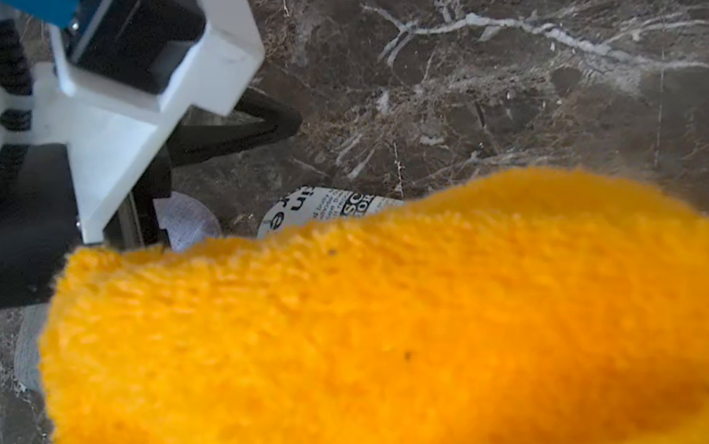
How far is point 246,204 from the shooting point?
15.10 inches

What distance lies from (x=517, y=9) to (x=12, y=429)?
1.563 ft

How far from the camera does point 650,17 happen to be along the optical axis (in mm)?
268

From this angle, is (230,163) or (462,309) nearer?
(462,309)

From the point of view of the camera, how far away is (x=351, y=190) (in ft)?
1.107

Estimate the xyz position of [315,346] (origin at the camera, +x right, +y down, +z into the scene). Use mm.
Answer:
(-5, 15, 68)

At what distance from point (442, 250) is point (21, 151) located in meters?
0.189

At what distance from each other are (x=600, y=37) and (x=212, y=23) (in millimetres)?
212

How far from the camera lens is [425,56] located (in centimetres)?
33.9

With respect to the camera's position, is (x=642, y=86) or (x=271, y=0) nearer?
(x=642, y=86)

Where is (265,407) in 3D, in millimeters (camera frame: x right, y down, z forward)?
(-12, 24, 72)

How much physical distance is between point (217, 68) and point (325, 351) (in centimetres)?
12.1

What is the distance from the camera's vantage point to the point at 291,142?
380 millimetres

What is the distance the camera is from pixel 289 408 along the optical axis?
2.78 inches

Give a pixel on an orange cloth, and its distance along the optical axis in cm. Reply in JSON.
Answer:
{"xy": [409, 394], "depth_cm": 6.4}

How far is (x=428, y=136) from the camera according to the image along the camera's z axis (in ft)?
1.047

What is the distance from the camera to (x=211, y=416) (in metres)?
0.076

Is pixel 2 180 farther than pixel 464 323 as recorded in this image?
Yes
